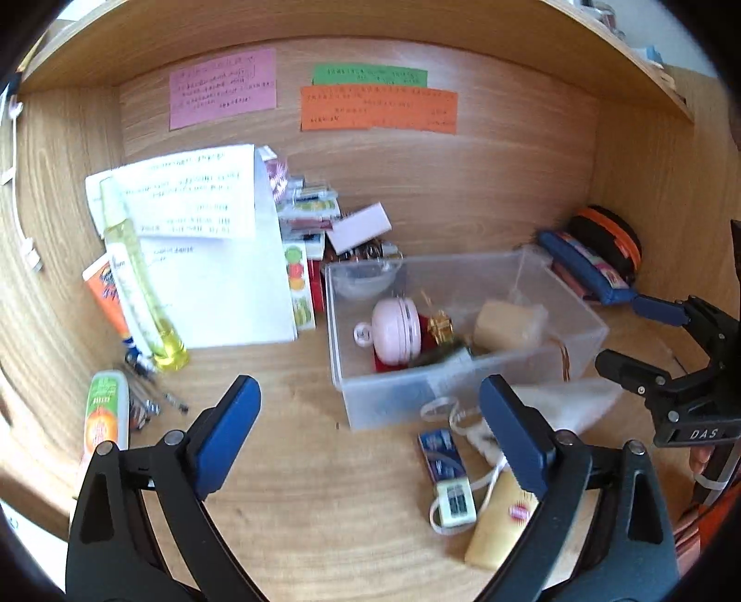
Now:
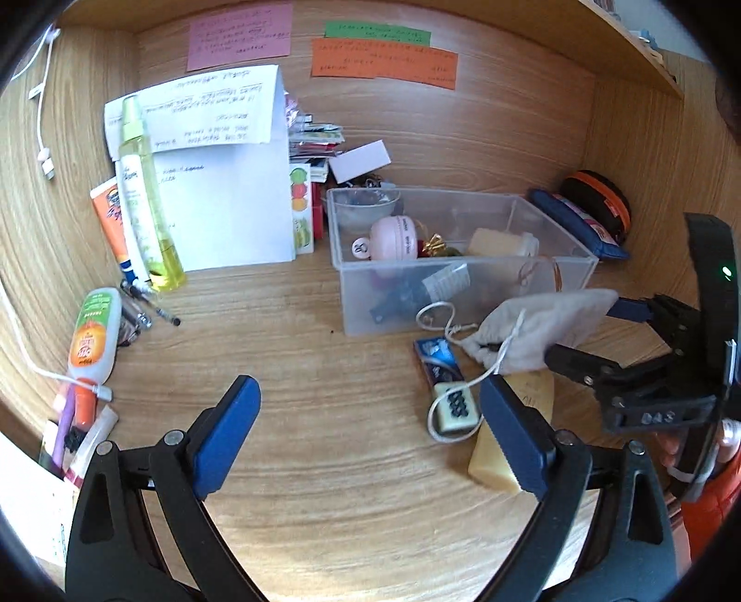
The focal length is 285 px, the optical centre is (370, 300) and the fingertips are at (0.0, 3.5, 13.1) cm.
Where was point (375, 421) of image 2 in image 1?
[381, 515]
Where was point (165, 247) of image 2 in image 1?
[164, 329]
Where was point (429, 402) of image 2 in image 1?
[431, 497]
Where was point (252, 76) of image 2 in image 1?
[228, 160]
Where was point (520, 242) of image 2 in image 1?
[529, 316]
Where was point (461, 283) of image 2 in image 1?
[465, 377]
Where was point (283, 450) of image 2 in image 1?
[298, 542]
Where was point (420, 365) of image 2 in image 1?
[423, 460]
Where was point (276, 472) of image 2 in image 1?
[293, 561]
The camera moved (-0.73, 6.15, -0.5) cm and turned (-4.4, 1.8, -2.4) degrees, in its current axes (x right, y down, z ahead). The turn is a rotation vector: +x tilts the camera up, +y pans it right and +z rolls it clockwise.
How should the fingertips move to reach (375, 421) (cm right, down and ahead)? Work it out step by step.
In image 1: (381, 515)
Lens distortion: too large to triangulate
Estimated depth ≈ 17.8 cm
Right of the camera ≈ 0.3 cm
Down from the camera ≈ 8.1 cm
Offset = (right, down, depth) − fingertips = (0.3, 8.1, 17.8) − (0.0, 3.5, 13.1) = (0.3, 4.6, 4.7) cm
If I closed now, would that point be between the fingertips? no
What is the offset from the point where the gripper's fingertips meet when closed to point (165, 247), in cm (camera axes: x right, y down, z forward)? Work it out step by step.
In image 1: (164, 329)
Lens distortion: too large to triangulate
Estimated depth ≈ 24.1 cm
Right of the camera ≈ -21.9 cm
Down from the camera ≈ -5.7 cm
Offset = (right, down, depth) − fingertips = (-21.9, -5.7, 24.1) − (0.0, 3.5, 13.1) = (-21.9, -9.2, 11.0) cm
If I closed now, would that point be between the fingertips? no
